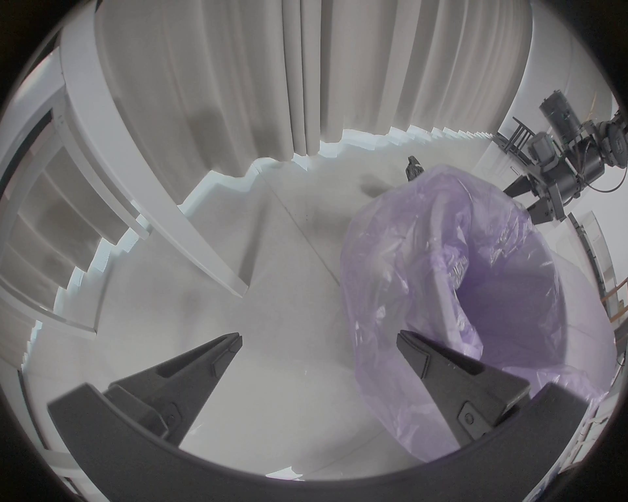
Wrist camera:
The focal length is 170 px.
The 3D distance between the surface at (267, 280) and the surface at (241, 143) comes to 36.7cm.
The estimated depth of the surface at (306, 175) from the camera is 48.6cm.
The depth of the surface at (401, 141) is 66.7cm.
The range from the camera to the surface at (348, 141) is 61.5cm.
